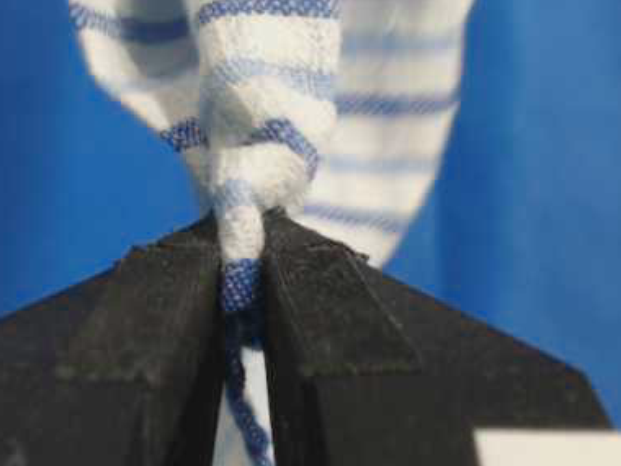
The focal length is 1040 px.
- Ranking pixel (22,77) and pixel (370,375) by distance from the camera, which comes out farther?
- That would be pixel (22,77).
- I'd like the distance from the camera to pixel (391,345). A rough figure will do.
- Its depth is about 10 centimeters.
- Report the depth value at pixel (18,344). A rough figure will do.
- About 10 centimeters from the camera.
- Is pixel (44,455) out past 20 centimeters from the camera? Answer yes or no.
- no
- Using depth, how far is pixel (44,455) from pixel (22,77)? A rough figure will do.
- I get 34 centimeters.
